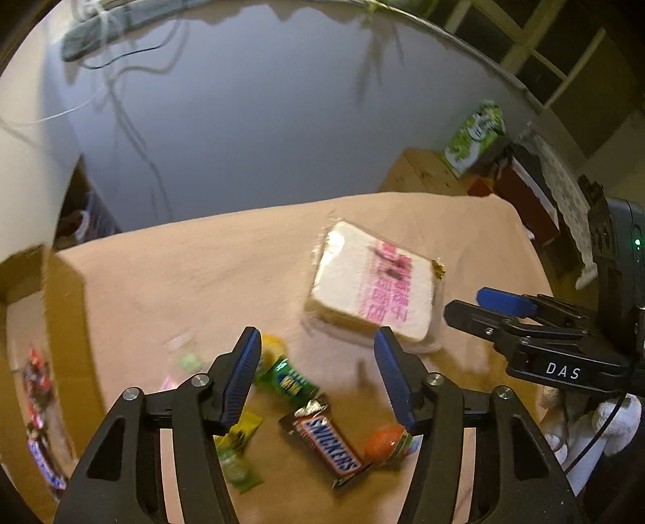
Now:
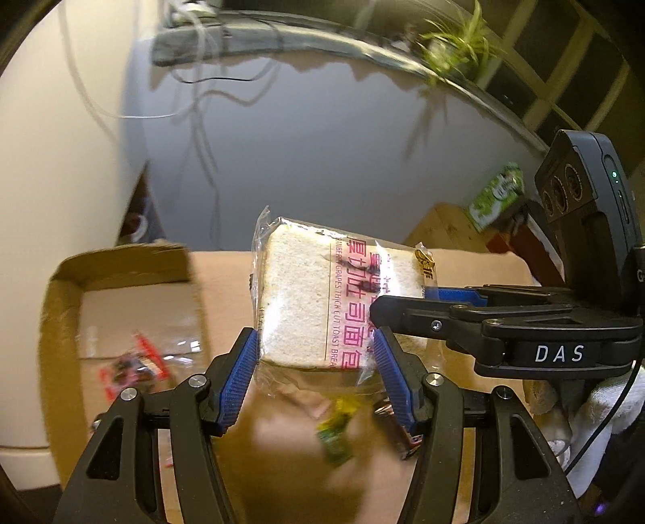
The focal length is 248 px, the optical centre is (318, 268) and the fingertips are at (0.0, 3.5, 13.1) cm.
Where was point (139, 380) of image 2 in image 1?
[32, 389]
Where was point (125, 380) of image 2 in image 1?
[27, 389]
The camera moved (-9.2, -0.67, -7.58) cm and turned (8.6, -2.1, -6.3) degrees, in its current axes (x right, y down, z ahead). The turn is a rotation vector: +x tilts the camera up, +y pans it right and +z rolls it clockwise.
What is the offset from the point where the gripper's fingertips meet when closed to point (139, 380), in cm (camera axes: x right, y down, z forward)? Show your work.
Match in image 1: (32, 389)
Lens distortion: too large to triangulate
Depth: about 14.2 cm
Right of the camera: about -14.1 cm
Down from the camera: about 8.8 cm
Offset = (right, down, depth) - fingertips = (-14.1, 8.8, 14.2) - (0.0, 3.5, 13.1) = (-14.1, 5.3, 1.1) cm
Between the fingers? no
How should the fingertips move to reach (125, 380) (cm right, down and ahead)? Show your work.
Match in image 1: (27, 389)
Lens distortion: too large to triangulate
Depth: about 13.7 cm
Right of the camera: about -15.2 cm
Down from the camera: about 8.9 cm
Offset = (right, down, depth) - fingertips = (-15.2, 8.9, 13.7) - (0.0, 3.5, 13.1) = (-15.2, 5.4, 0.6) cm
Between the fingers? no
